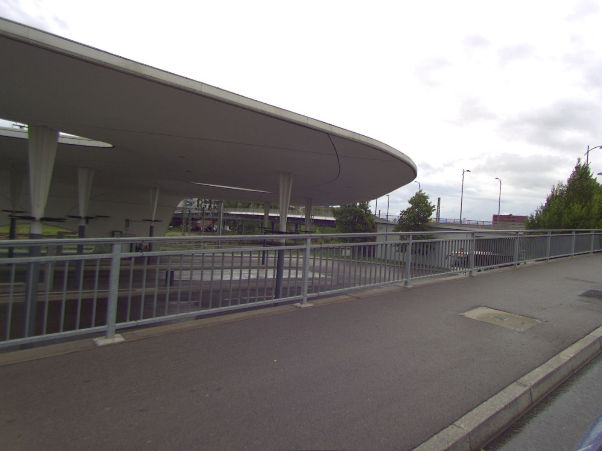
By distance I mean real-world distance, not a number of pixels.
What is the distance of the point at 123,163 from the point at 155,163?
7.59ft

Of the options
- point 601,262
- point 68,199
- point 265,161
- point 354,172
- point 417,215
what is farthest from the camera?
point 417,215

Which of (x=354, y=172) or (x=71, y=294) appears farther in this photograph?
(x=71, y=294)

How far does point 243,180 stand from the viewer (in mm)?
22658

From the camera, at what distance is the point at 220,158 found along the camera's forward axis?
1527 cm

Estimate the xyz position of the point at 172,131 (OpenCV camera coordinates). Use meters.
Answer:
(-3.94, -2.77, 11.64)

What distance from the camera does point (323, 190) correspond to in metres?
24.8

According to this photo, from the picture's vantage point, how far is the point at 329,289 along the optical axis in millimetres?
28138

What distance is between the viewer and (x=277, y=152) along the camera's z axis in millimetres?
13758

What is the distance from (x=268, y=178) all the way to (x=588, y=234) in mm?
14892

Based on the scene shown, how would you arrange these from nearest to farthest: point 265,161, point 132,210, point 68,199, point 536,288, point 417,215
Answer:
point 536,288, point 265,161, point 68,199, point 132,210, point 417,215

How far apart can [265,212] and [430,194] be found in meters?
27.4

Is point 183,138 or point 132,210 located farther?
point 132,210

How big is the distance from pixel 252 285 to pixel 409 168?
14.0 metres

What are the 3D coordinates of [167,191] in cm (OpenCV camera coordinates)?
(-1311, -319, 3745)

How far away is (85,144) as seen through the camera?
1822 centimetres

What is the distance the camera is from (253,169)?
57.6 ft

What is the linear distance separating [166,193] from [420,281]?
3641 cm

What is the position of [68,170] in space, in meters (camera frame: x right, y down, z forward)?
(-14.52, -3.33, 24.10)

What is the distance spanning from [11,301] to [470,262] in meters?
20.2

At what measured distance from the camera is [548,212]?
57.9ft

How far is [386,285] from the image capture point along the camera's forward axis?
1280 inches

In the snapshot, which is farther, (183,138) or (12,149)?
(12,149)
